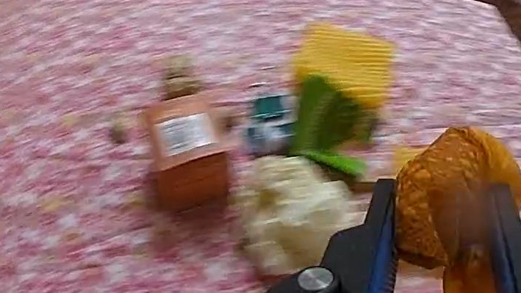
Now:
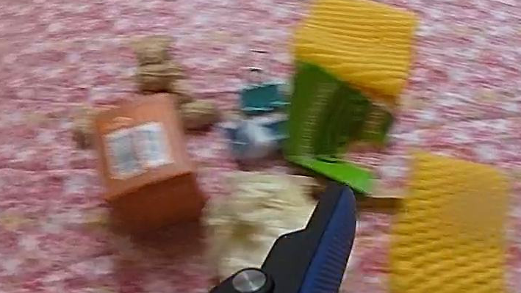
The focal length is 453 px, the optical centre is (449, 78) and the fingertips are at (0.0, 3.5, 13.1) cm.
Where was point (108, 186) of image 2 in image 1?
[155, 165]
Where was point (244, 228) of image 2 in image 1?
[269, 197]
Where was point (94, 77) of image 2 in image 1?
[122, 87]
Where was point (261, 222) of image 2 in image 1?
[285, 189]
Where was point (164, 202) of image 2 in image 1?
[201, 179]
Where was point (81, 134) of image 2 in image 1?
[117, 131]
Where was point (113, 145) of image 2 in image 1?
[164, 131]
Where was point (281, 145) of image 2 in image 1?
[290, 141]
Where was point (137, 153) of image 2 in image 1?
[184, 137]
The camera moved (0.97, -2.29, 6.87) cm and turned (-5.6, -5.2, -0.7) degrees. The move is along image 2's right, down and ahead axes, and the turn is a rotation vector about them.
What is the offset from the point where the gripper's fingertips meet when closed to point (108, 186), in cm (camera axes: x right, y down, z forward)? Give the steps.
Same point in image 1: (155, 165)
Lens distortion: too large to triangulate
Depth ≈ 14.3 cm
Right of the camera ≈ -14.0 cm
Down from the camera ≈ 4.4 cm
From the fingertips = (right, down, depth) - fingertips = (-14.0, 4.4, 14.3) - (0.0, 3.5, 13.1) = (-14.0, 0.9, 1.2) cm
Between the fingers? no
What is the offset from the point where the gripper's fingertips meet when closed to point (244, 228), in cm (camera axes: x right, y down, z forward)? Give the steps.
Same point in image 1: (269, 197)
Lens distortion: too large to triangulate
Depth ≈ 16.2 cm
Right of the camera ≈ -8.3 cm
Down from the camera ≈ 6.1 cm
From the fingertips = (right, down, depth) - fingertips = (-8.3, 6.1, 16.2) - (0.0, 3.5, 13.1) = (-8.3, 2.6, 3.1) cm
Between the fingers? no
